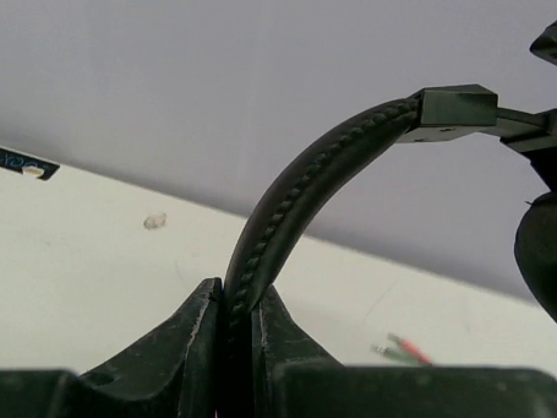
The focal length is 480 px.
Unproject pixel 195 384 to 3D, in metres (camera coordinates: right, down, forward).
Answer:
(-0.015, 0.032, 0.087)

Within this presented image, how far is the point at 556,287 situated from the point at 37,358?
1.393ft

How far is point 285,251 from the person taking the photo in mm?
125

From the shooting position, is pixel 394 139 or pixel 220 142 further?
pixel 220 142

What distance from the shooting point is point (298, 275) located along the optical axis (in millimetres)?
553

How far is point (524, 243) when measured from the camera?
0.17 meters

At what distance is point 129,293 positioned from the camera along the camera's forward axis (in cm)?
49.6

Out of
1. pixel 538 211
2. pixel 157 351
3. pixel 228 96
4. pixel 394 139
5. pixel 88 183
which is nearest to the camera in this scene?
pixel 157 351

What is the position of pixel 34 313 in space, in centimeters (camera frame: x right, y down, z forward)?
(-24.2, 10.3, 45.9)

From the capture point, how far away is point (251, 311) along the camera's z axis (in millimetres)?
118

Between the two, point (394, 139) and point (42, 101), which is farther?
point (42, 101)

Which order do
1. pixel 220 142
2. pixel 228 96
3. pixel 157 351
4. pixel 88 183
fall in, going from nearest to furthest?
pixel 157 351, pixel 228 96, pixel 220 142, pixel 88 183

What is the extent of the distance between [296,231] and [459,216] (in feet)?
1.53

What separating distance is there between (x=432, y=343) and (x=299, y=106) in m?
0.29

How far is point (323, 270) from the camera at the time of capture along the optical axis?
0.57 meters

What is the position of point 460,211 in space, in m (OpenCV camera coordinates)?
(0.202, 0.003, 0.543)

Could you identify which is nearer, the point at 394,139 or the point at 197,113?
the point at 394,139

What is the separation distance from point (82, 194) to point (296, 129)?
278 mm

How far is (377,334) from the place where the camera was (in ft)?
1.68

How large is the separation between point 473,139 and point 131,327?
15.22 inches

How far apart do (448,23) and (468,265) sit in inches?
11.40

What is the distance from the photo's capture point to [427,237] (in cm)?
57.5

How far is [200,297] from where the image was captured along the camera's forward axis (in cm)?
12.8
